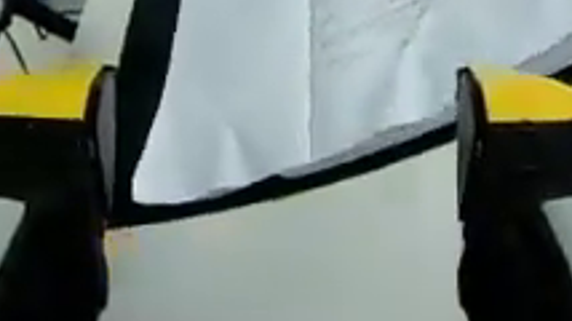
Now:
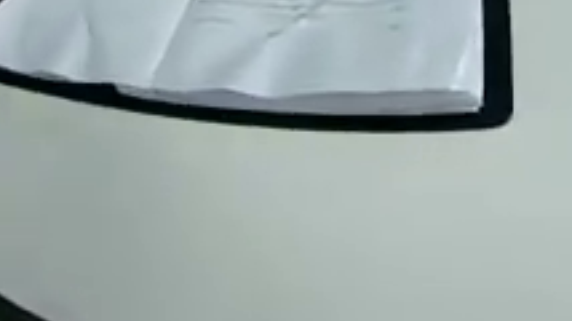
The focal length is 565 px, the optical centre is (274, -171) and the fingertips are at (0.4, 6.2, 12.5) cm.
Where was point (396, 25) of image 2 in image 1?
out of view
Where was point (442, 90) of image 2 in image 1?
out of view
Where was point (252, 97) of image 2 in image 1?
[416, 122]
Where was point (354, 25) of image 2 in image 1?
out of view
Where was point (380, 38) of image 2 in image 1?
out of view
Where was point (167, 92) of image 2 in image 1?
[331, 157]
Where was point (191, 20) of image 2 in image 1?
[321, 69]
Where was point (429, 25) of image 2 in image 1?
out of view
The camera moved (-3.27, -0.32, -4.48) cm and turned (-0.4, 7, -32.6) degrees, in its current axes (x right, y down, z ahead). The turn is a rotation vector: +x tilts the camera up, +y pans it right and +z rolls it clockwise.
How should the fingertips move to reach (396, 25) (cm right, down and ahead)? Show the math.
In image 1: out of view, so can't triangulate
Estimated depth ≈ 28.8 cm
Right of the camera ≈ 6.6 cm
Down from the camera ≈ 10.6 cm
Offset = (right, down, depth) - fingertips = (6.6, 10.6, 28.8) - (0.4, 6.2, 12.5) = (6.2, 4.4, 16.3) cm
Is that point where the fingertips would close? no
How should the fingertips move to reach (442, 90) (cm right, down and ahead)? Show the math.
In image 1: out of view, so can't triangulate
Estimated depth ≈ 23.9 cm
Right of the camera ≈ 8.0 cm
Down from the camera ≈ 12.3 cm
Offset = (right, down, depth) - fingertips = (8.0, 12.3, 23.9) - (0.4, 6.2, 12.5) = (7.6, 6.1, 11.4) cm
Is that point where the fingertips would close? no
